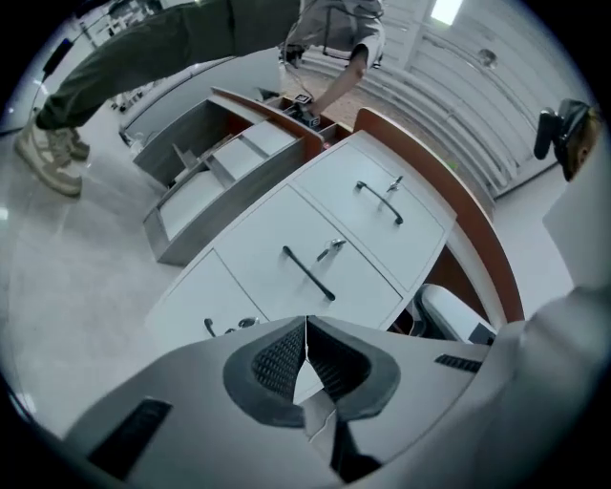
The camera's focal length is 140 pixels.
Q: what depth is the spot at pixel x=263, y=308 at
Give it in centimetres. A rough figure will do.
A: 22 centimetres.
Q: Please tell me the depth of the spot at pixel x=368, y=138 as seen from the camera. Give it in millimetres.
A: 304 millimetres.
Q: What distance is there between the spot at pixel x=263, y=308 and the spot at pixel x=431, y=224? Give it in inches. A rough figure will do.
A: 15 inches.
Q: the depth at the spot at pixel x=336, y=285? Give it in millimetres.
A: 228 millimetres.
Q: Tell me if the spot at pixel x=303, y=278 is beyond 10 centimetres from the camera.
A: Yep.
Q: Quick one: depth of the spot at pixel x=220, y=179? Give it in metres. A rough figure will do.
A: 0.44 metres.
